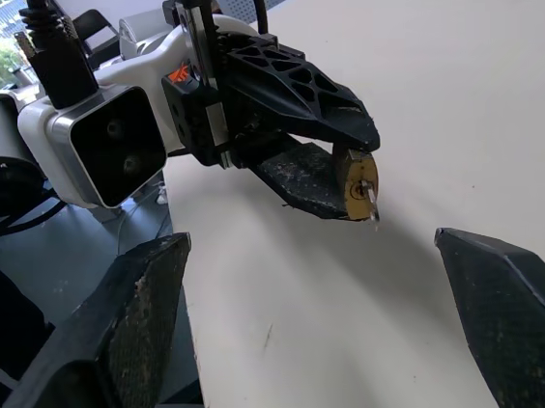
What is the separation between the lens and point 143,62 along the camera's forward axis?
6.06 inches

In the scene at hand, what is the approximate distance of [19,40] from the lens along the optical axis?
0.115m

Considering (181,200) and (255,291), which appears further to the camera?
(181,200)

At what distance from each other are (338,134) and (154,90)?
8.8 cm

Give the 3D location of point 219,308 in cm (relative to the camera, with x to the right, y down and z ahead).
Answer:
(-3.1, 6.2, 22.7)

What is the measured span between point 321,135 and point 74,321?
82 millimetres

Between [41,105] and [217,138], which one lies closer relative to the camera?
[41,105]

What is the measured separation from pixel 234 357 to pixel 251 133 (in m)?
0.116

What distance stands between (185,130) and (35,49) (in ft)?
0.206

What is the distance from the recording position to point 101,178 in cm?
13.6

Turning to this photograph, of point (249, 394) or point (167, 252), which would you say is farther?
point (249, 394)

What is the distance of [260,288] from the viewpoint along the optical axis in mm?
224

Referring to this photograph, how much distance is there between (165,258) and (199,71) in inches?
3.52

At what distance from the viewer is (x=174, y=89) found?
15.4 centimetres

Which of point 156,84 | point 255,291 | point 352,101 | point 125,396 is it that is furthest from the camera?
point 255,291

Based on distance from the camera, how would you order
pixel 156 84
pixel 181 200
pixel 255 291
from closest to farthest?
pixel 156 84 < pixel 255 291 < pixel 181 200

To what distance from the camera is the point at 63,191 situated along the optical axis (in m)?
0.141

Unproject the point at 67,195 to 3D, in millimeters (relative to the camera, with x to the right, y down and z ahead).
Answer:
(-76, -3, 142)

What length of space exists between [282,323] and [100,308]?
150 millimetres

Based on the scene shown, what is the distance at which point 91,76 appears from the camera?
0.437ft

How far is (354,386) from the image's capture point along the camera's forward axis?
16.5cm

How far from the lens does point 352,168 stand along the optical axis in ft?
0.378

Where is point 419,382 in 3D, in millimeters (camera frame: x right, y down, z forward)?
(60, 73, 154)
